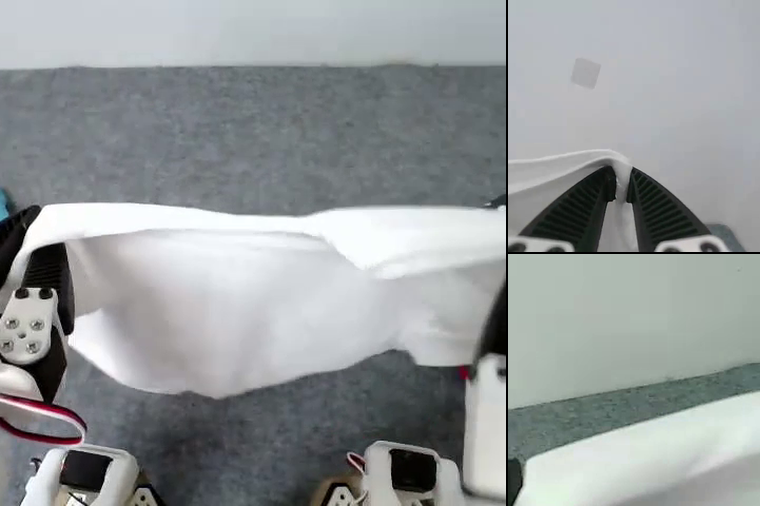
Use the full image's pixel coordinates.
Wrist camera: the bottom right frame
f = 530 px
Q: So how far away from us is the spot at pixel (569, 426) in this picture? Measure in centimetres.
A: approximately 59.2 centimetres
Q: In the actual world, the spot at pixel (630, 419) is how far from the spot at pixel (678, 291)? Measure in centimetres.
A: approximately 15.2 centimetres
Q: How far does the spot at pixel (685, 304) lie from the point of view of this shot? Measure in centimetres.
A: approximately 61.1 centimetres
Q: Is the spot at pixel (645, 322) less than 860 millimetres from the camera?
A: yes
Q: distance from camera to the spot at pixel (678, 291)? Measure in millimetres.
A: approximately 598 millimetres
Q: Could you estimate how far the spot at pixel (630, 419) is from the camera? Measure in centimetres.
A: approximately 60.4 centimetres
